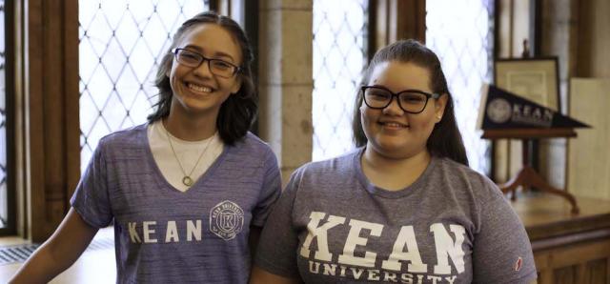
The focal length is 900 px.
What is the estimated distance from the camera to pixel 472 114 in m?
4.40

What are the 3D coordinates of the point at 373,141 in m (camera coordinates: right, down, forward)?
(0.13, 0.00, 1.76)

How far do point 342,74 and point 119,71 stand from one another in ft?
3.49

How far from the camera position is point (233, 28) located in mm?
1784

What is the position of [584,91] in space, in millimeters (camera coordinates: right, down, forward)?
(1426, -260, 4578)

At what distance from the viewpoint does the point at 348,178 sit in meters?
1.82

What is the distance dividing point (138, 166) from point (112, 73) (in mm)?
1429

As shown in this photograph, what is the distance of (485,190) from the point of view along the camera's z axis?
5.79 feet

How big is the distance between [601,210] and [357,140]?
245 centimetres

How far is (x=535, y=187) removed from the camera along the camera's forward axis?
4281mm

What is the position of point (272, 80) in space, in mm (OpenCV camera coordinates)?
(-125, -233, 3410)

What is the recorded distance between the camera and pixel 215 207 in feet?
5.70

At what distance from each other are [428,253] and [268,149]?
1.37 feet

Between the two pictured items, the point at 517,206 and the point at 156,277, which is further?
the point at 517,206

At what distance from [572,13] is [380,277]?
10.7ft

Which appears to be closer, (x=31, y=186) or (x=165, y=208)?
(x=165, y=208)

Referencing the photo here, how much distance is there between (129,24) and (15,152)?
60 cm

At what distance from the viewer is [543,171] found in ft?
15.6

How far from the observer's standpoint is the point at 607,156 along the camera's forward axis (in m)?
4.58

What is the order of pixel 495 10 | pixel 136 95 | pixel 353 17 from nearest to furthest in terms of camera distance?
1. pixel 136 95
2. pixel 353 17
3. pixel 495 10

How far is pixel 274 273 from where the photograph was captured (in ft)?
6.11

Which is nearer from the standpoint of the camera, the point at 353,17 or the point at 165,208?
the point at 165,208

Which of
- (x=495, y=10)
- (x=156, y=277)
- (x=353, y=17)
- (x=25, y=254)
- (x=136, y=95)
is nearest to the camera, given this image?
(x=156, y=277)
